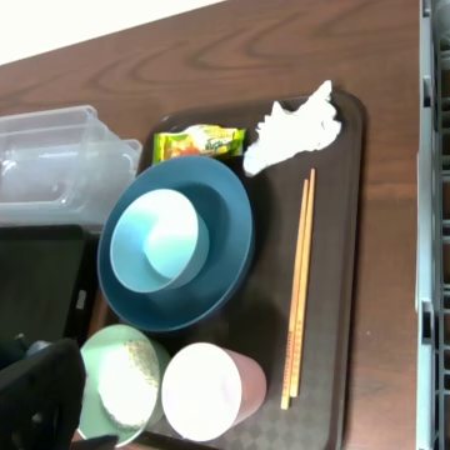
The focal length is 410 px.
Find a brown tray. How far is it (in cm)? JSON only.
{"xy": [246, 326], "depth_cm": 43.4}
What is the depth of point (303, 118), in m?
0.465
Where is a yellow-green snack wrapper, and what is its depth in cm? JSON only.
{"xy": [213, 141], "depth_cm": 51.5}
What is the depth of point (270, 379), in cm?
40.7
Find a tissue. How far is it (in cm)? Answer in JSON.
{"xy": [301, 130], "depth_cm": 46.0}
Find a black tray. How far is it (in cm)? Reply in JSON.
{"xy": [19, 281], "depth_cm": 58.3}
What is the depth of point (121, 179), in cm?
54.4
